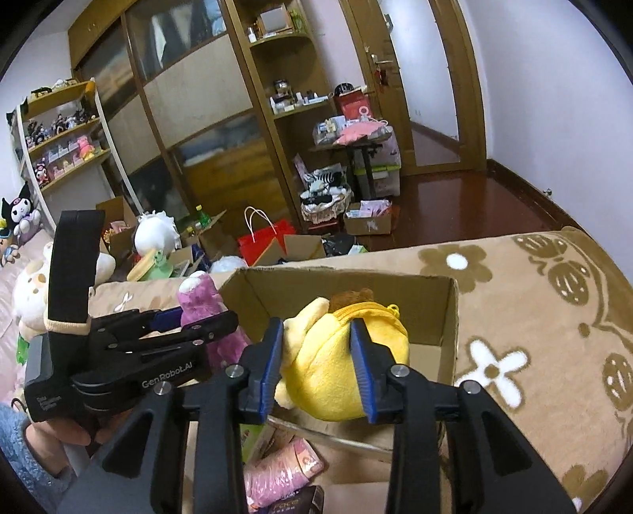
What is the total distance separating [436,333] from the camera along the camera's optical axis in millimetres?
227

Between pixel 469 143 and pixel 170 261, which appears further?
pixel 469 143

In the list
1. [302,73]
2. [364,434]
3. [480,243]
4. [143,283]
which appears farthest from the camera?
[302,73]

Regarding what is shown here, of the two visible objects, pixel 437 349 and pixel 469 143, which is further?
pixel 469 143

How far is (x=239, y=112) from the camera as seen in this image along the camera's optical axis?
3.439 ft

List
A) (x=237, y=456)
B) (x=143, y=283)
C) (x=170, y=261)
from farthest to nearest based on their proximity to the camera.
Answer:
(x=170, y=261) > (x=143, y=283) > (x=237, y=456)

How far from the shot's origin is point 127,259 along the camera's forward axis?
1.02 m

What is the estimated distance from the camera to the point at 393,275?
0.673 ft

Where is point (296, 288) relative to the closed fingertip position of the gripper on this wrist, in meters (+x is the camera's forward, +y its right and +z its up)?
(0.139, -0.022, 0.008)

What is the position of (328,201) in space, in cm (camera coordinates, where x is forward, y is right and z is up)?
(122.0, 6.4, 31.3)

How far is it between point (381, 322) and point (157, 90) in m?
1.64

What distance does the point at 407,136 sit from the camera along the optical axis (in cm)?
155.1

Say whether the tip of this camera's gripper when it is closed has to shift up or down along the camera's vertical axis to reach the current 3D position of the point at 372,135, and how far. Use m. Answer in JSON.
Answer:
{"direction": "up", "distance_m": 0.602}

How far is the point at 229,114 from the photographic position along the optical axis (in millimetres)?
1057

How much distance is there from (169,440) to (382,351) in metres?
0.08

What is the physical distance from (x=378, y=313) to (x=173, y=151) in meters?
1.62

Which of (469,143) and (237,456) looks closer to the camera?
(237,456)

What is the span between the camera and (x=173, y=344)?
12.7 cm

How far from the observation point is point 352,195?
53.13 inches

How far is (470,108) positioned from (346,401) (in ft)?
6.82

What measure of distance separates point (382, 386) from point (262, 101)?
1292mm

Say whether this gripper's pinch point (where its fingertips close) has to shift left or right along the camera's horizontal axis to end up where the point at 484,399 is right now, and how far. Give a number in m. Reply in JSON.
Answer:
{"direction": "right", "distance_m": 0.054}

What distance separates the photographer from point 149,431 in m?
0.04

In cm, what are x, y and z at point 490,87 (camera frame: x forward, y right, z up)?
(110.2, 130.8, 131.2)

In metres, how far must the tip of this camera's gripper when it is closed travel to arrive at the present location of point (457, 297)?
0.11

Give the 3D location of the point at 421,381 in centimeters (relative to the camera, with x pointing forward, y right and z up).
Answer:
(7.0, 3.6, -4.0)

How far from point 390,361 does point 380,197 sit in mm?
1517
